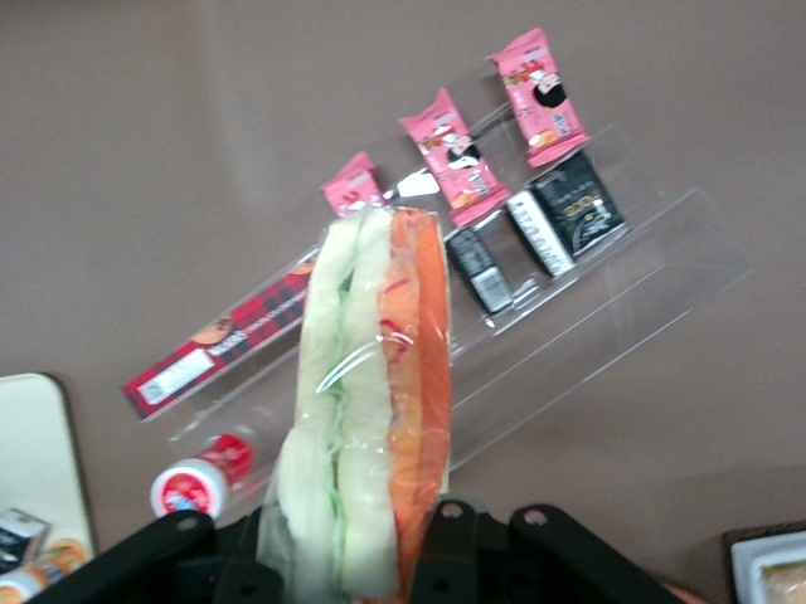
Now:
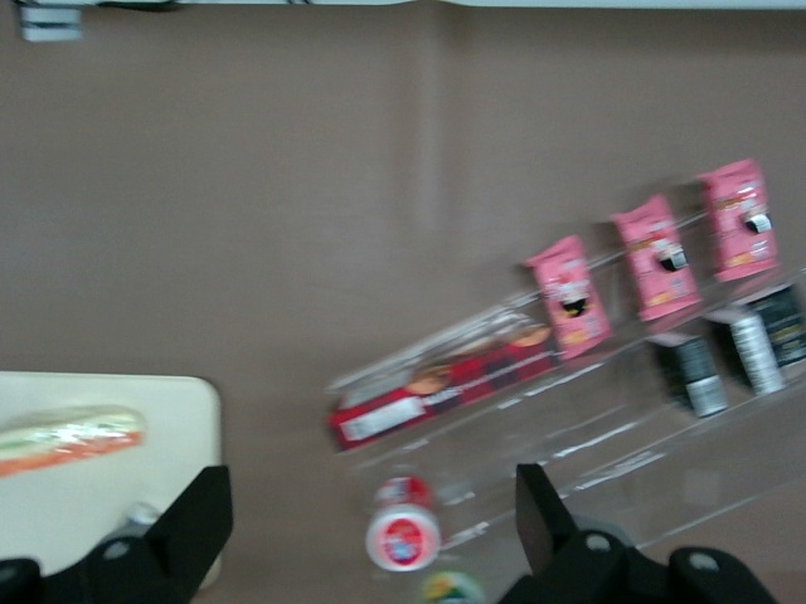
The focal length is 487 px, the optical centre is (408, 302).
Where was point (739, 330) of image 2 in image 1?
[515, 210]
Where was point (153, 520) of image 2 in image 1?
[22, 525]
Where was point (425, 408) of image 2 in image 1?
[213, 359]
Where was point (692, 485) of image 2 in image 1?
[565, 401]
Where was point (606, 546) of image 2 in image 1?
on the gripper
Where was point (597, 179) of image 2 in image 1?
[398, 89]
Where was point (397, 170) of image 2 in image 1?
[192, 124]
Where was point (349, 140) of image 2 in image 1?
[139, 103]
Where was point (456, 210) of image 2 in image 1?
[259, 153]
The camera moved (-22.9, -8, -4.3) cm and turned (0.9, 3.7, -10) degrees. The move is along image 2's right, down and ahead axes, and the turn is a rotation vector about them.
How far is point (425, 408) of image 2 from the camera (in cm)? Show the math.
In image 1: (213, 359)
Lens distortion: small
With the camera's turn undone = (213, 359) rotated by (-0.9, -3.7, 10) degrees = (167, 330)
Disparity in x = 167 - 425 = -258 px
Pixels from centre = 167 - 408 = -241 px
Depth = (focal length · move right - pixels from centre · move ahead) / disparity = (487 · (-22.9) - (-241) · (-4.3)) / (-258) = (-11152.3 - 1036.3) / (-258) = -12188.6 / (-258) = 47.2 cm
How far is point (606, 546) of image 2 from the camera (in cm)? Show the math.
In image 1: it moves with the camera, so can't triangulate
Depth by eye ≈ 9.3 cm
